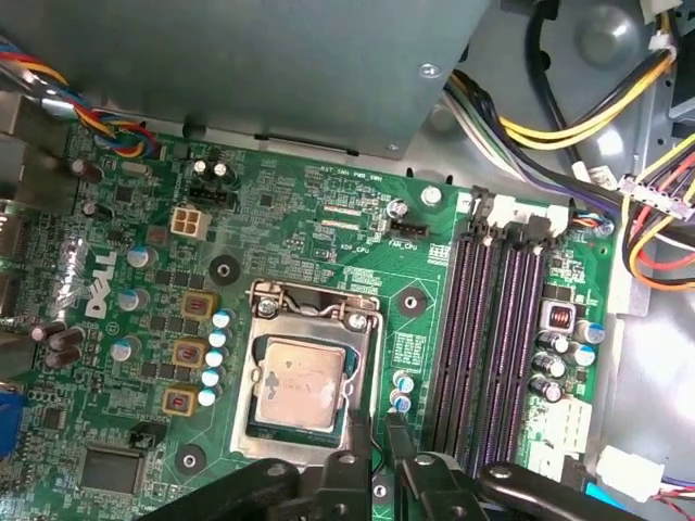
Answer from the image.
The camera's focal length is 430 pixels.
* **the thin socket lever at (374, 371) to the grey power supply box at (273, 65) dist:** 111 mm
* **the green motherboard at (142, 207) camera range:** 167 mm
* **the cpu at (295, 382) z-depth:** 161 mm
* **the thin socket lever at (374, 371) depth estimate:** 165 mm
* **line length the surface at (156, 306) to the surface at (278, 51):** 107 mm
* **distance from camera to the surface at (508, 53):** 187 mm
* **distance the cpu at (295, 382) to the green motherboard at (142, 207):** 90 mm
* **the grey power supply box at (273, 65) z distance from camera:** 118 mm
